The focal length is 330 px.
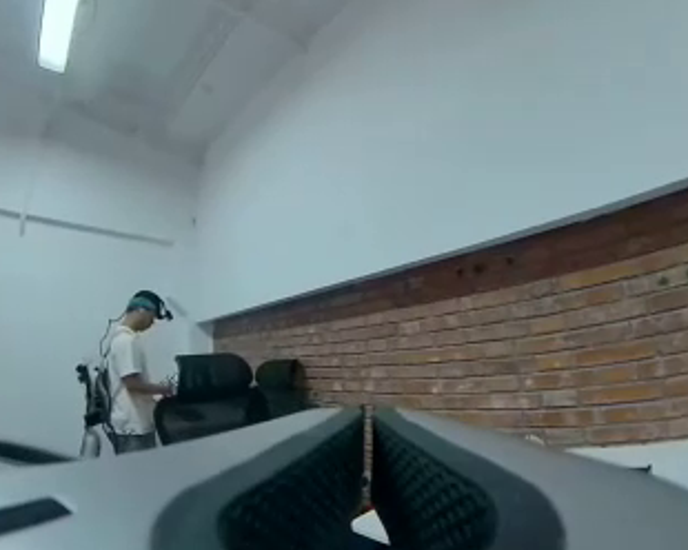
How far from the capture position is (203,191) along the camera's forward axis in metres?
3.08

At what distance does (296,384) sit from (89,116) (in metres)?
3.06

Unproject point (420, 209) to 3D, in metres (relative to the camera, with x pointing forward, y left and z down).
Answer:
(1.193, -0.281, -0.239)

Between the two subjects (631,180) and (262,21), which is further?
(262,21)

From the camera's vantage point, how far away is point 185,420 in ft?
3.66

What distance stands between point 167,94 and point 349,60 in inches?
71.03

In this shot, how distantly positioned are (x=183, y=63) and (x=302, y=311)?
6.903 feet

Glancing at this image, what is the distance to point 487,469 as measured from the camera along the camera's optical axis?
2.66 inches

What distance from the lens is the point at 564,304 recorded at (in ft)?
3.02

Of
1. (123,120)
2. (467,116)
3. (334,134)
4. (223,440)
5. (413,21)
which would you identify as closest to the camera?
(223,440)

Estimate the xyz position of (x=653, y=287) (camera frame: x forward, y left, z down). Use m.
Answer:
(0.729, -0.862, 0.054)

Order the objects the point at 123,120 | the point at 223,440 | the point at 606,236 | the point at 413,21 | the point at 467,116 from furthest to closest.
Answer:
the point at 123,120 > the point at 413,21 > the point at 467,116 > the point at 606,236 > the point at 223,440

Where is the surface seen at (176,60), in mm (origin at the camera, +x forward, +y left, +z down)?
(2148, 1318, -1610)

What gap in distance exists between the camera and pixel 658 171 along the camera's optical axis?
62.9 cm

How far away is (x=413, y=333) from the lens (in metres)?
1.34

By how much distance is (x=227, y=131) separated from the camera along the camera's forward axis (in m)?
2.85

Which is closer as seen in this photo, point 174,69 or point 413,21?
point 413,21

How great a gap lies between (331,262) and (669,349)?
4.268 feet

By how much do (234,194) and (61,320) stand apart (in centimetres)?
169.3

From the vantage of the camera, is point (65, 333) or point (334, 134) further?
point (65, 333)

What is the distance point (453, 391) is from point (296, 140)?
1.59 metres

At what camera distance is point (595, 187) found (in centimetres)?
75.3

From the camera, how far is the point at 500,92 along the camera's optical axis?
97.1 centimetres
